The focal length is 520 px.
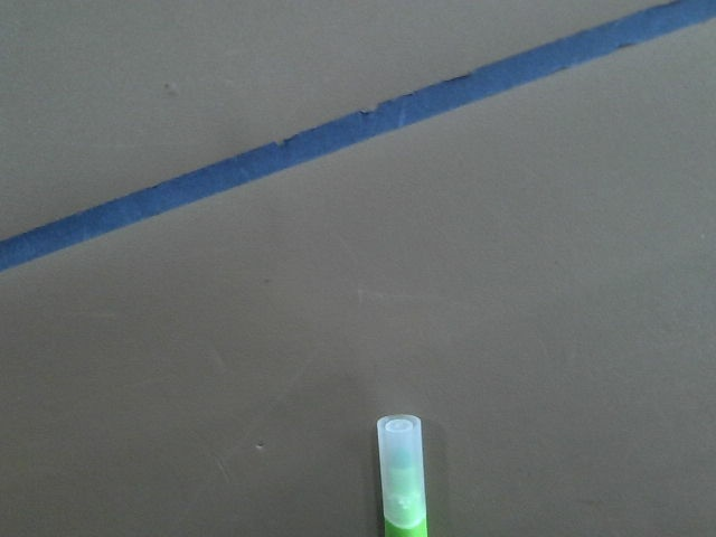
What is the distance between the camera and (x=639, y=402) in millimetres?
190

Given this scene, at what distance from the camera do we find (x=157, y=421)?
191 millimetres

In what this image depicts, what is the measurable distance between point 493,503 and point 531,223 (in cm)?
10.6

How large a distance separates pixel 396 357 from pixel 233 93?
0.107 m

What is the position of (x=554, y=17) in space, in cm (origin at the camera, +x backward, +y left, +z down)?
(-17.2, -6.5, -8.4)

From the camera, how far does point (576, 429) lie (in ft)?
0.626

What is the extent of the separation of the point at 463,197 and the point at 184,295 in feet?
0.341

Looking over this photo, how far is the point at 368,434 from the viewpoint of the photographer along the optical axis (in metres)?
0.192

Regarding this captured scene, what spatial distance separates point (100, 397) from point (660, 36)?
232 mm

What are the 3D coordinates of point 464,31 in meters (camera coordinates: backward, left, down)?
(-0.173, -0.035, -0.080)

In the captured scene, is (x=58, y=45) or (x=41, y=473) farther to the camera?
(x=41, y=473)

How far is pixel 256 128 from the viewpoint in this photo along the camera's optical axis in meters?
0.177

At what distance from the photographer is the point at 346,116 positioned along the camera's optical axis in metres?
0.176

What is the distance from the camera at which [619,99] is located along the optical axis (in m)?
0.175

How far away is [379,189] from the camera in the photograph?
17.9cm

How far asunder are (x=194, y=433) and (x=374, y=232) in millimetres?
99

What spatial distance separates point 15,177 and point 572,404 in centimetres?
21.3

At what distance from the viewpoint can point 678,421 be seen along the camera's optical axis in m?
0.191

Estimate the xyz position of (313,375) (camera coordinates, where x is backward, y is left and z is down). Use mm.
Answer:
(-188, 16, 38)
